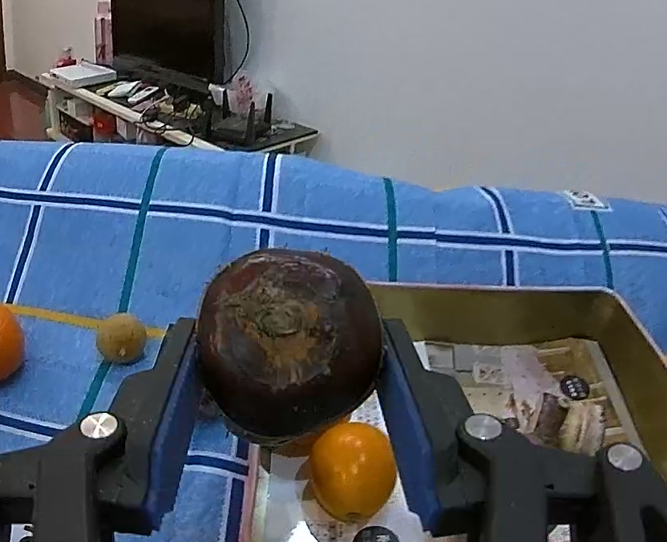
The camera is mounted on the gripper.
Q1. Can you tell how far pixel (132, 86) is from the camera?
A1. 1789 mm

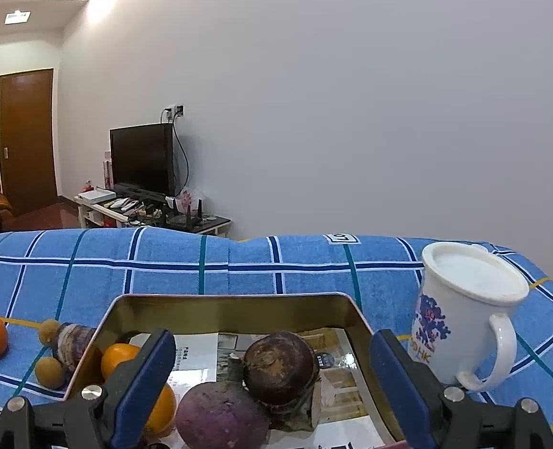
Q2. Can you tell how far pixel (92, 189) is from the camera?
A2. 2139 mm

